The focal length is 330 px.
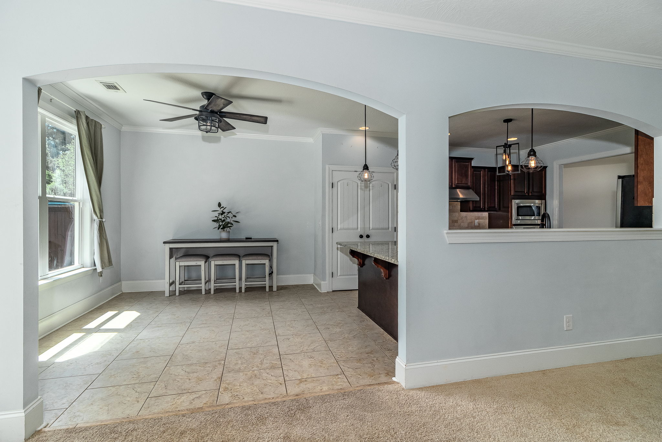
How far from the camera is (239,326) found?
361 cm

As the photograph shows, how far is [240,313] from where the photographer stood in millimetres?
4086

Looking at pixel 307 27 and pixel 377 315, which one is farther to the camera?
pixel 377 315

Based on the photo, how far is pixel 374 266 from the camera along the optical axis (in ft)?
12.2

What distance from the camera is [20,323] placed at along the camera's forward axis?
1.76 metres

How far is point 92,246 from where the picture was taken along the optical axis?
4219mm

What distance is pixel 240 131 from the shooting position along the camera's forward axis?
5.34 m

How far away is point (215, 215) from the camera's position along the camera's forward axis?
5.49 metres

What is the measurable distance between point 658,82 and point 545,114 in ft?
4.92

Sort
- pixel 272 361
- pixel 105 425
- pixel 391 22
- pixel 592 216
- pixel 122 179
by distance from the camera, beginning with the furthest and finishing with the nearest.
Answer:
1. pixel 592 216
2. pixel 122 179
3. pixel 272 361
4. pixel 391 22
5. pixel 105 425

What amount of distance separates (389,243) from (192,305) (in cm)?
274

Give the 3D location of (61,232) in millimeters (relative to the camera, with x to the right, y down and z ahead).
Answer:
(-3028, 127, 3738)

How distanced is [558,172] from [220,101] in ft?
19.1

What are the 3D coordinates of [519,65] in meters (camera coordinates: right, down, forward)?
(1.42, -1.17, 2.50)

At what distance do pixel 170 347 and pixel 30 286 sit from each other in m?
1.45

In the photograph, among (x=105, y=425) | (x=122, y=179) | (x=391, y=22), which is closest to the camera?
(x=105, y=425)

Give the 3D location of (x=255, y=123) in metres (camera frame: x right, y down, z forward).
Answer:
(-1.12, -1.44, 4.91)

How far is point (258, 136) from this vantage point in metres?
5.56

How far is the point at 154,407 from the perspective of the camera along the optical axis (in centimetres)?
206

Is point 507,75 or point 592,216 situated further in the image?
point 592,216

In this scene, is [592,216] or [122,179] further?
[592,216]

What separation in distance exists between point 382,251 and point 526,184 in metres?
4.29

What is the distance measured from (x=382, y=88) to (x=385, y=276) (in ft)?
5.34
